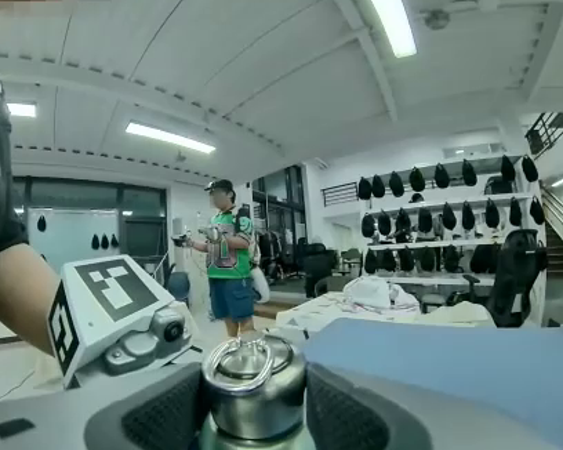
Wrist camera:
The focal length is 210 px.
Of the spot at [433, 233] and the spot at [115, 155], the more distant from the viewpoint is the spot at [115, 155].
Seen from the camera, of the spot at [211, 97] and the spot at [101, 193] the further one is the spot at [101, 193].
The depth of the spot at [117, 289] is 0.4ft.
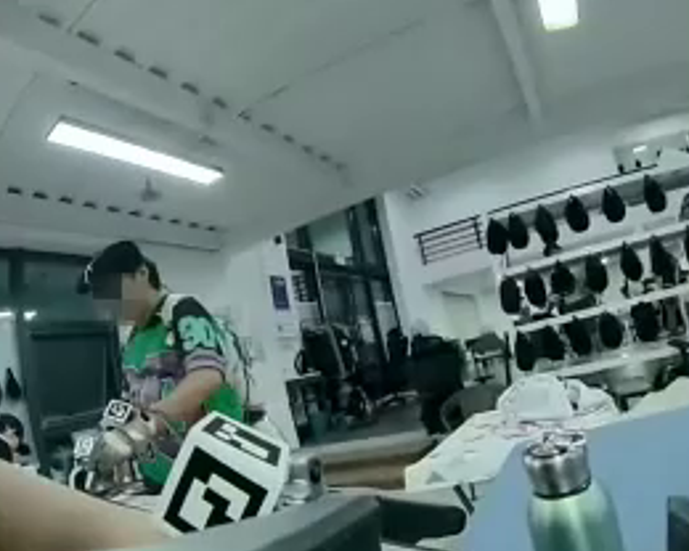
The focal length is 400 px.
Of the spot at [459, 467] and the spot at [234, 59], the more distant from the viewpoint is the spot at [234, 59].
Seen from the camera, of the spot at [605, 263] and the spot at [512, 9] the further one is the spot at [605, 263].
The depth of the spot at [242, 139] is 9.8ft.
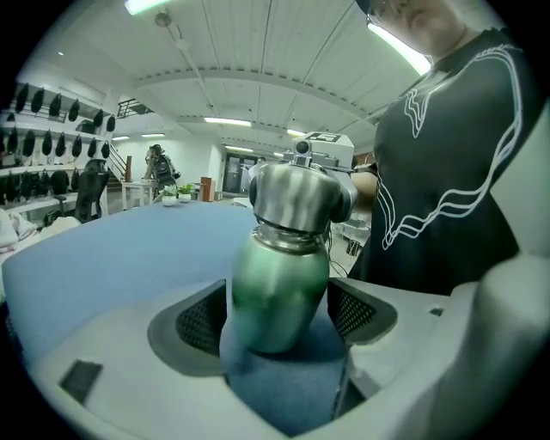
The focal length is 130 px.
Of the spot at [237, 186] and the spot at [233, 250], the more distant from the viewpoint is the spot at [237, 186].
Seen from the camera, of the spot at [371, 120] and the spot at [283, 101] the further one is the spot at [283, 101].
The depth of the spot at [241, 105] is 8.3ft.
